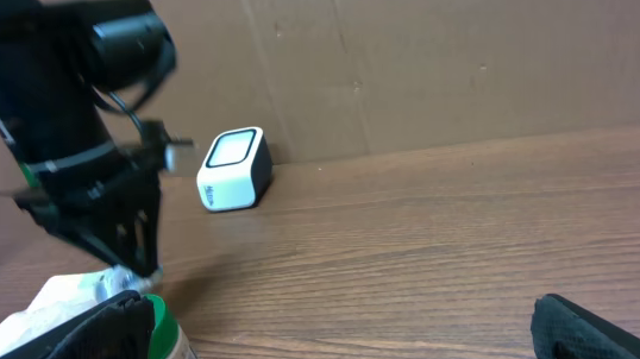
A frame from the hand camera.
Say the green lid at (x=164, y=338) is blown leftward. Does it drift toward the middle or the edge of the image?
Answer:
The edge
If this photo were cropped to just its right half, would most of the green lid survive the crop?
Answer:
No
